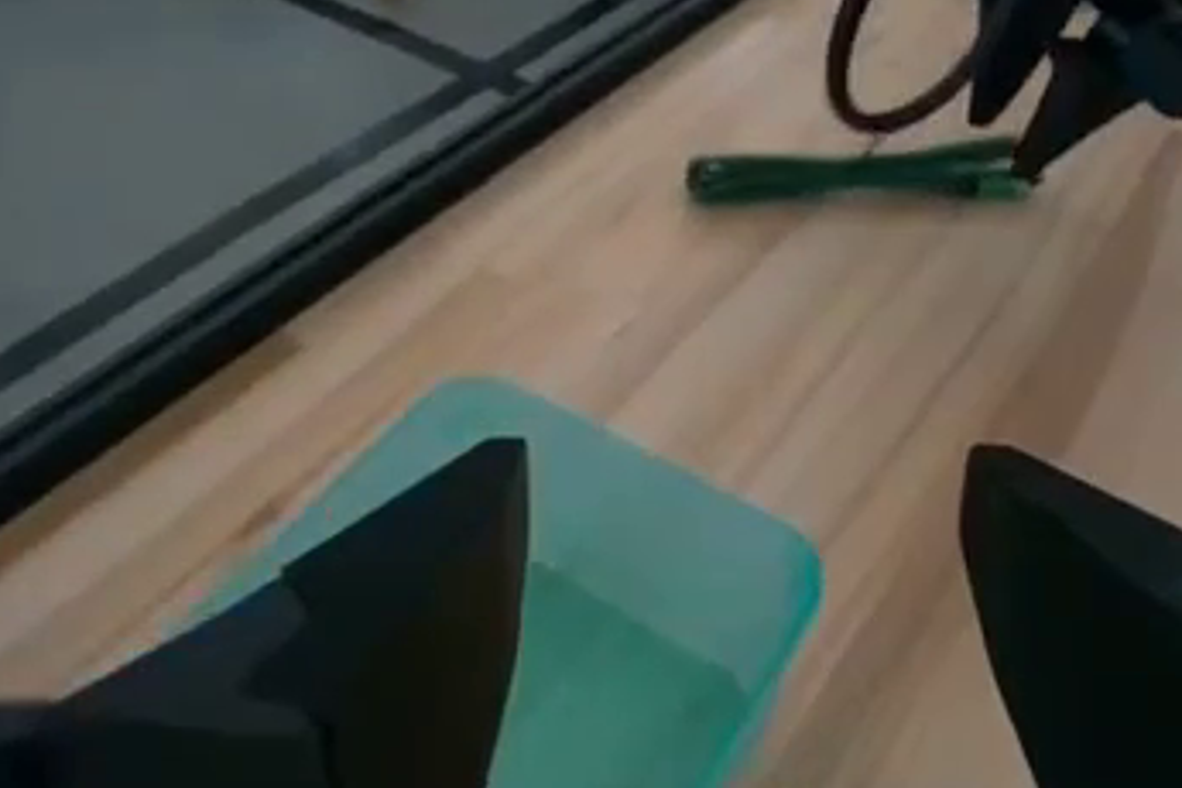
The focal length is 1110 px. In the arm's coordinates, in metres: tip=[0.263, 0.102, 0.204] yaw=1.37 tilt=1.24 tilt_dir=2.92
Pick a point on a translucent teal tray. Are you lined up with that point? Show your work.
Translucent teal tray: at (673, 577)
Going straight down, the gripper lands: below the image
Gap right in the image ≈ 0.002 m
Gap up in the image ≈ 0.137 m
Image right, in the arm's axes = (cos(yaw), sin(yaw)) = (cos(1.37), sin(1.37)) = (0.199, 0.980)
Image up, in the arm's axes = (-sin(yaw), cos(yaw)) = (-0.980, 0.199)
Move = gap right * image right + gap up * image up = 0.002 * (0.199, 0.980) + 0.137 * (-0.980, 0.199) = (-0.134, 0.029) m
New position = tip + move = (0.263, 0.102) + (-0.134, 0.029) = (0.129, 0.131) m
Distance to move = sqrt((-0.134)^2 + 0.029^2) = 0.137 m
Lined up (within 0.02 m)? 0.137 >= 0.02, so no
